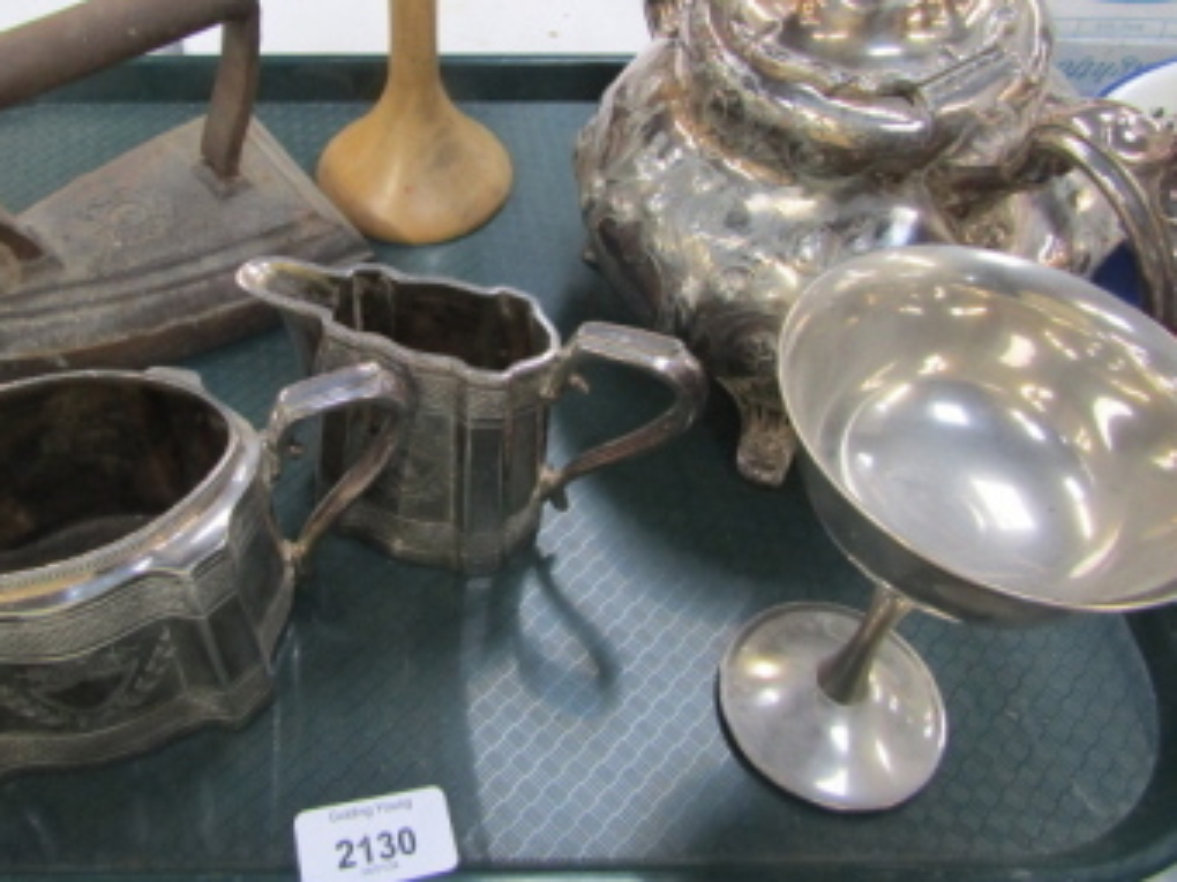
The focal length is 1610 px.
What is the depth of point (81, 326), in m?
0.539
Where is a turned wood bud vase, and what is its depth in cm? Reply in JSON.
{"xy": [417, 108], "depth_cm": 58.7}
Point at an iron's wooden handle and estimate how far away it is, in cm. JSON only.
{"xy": [64, 63], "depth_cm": 51.5}
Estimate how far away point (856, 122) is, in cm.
45.1
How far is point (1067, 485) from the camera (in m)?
0.442
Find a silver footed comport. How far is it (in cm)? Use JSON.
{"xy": [971, 496], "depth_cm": 44.9}
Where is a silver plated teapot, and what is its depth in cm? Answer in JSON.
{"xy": [860, 129], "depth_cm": 45.1}
